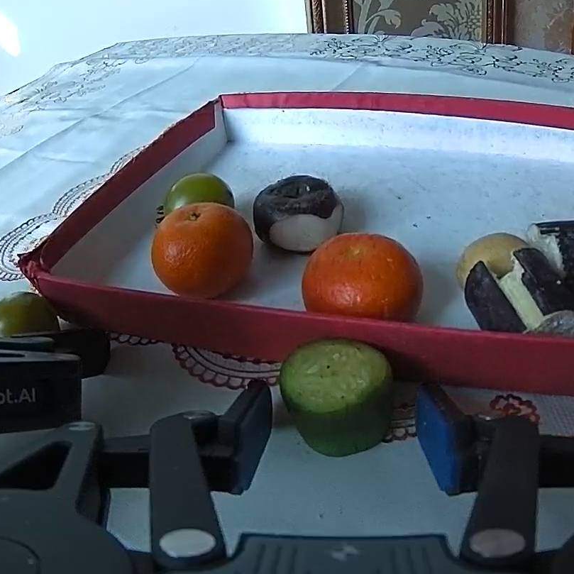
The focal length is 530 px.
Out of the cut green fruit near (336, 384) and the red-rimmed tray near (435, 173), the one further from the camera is the red-rimmed tray.
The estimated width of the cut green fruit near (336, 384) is 3.1 centimeters.
